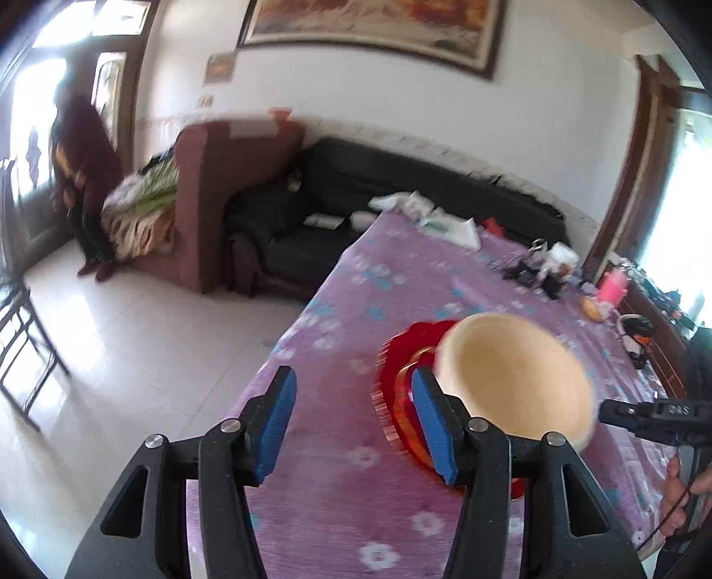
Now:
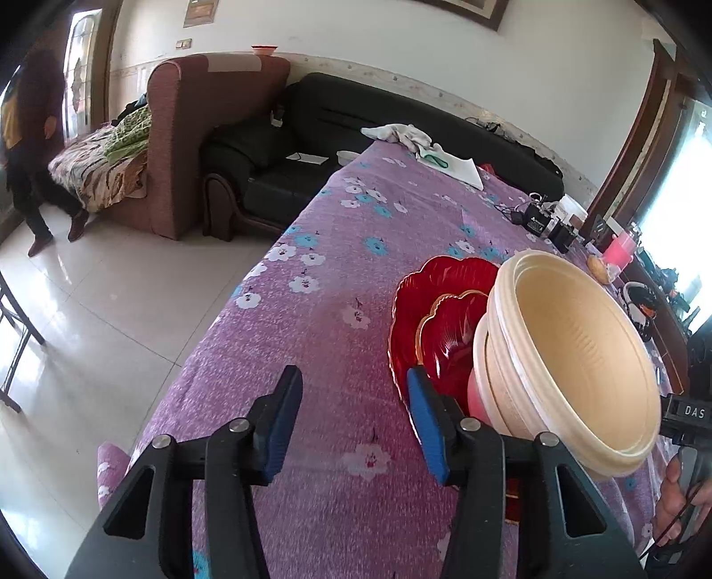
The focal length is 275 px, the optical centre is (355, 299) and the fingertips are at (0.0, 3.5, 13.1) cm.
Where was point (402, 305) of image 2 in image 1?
[390, 356]
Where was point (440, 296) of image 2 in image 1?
[421, 349]
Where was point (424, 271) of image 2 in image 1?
[408, 332]
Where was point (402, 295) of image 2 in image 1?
[390, 349]
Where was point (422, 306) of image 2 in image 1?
[405, 357]
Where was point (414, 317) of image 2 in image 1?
[398, 365]
